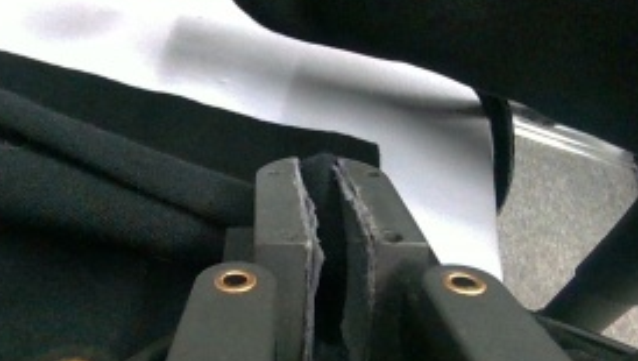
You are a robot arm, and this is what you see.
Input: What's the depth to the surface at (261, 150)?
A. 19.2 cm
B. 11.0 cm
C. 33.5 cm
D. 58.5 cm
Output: A. 19.2 cm
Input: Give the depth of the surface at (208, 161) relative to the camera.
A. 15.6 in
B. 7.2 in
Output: B. 7.2 in
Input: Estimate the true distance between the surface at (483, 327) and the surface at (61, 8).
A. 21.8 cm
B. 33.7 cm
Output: A. 21.8 cm
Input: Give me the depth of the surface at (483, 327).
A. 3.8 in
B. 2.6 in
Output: B. 2.6 in
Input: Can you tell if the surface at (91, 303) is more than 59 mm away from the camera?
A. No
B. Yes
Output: B. Yes
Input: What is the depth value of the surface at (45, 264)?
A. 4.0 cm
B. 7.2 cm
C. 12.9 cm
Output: C. 12.9 cm
